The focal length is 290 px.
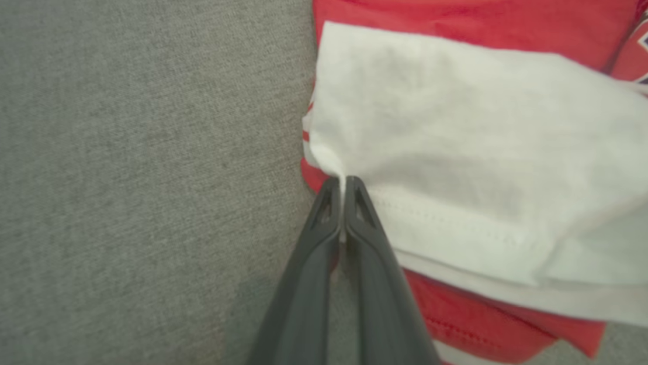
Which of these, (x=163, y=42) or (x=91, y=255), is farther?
(x=163, y=42)

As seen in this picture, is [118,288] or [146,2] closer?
[118,288]

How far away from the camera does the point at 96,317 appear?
3.67 inches

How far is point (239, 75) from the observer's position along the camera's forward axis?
0.12 metres

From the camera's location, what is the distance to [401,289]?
6.5cm

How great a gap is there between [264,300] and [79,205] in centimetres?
7.5

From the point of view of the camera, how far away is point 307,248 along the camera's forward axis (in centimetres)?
7.3

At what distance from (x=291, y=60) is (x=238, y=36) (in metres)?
0.03

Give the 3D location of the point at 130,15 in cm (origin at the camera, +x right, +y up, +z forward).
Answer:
(-9.3, 8.0, 13.2)

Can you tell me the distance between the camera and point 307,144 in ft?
0.35

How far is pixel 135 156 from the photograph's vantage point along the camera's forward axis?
0.11 metres

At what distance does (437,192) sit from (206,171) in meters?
0.09

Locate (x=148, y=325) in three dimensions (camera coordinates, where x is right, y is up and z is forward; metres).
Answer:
(-0.057, -0.046, 0.094)

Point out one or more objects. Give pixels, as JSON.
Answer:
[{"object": "white sleeve", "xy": [485, 116]}]

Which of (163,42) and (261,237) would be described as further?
(163,42)

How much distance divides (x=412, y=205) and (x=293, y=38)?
96mm

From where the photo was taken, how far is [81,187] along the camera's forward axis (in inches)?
4.13

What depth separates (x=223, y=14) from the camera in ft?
0.44
